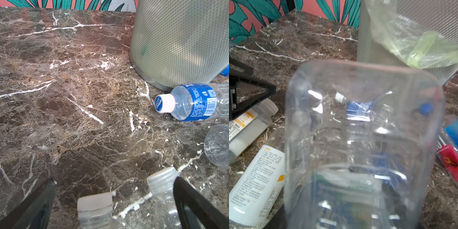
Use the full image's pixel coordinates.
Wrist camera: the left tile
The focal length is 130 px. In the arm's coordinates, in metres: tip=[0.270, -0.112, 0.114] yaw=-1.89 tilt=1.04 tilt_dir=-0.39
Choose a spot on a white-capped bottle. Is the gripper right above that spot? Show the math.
White-capped bottle: at (94, 204)
Going straight down, the gripper lands at: (101, 192)
Error right in the picture ≈ -0.010 m
Error up in the picture ≈ -0.013 m
Picture right, in the arm's axes = (cos(yaw), sin(yaw)) = (cos(-1.89), sin(-1.89)) = (-0.314, -0.949)
Picture up, in the arm's axes = (-sin(yaw), cos(yaw)) = (0.949, -0.314)
Move = error right · picture right + error up · picture up = -0.010 · (-0.314, -0.949) + (-0.013) · (0.949, -0.314) = (-0.009, 0.014) m
Target = tip + move = (0.270, -0.112) + (-0.009, 0.014) = (0.261, -0.098) m
Length of the move = √((-0.009)² + 0.014²) = 0.017 m
Lined up (within 0.02 m)? 0.017 < 0.02, so yes
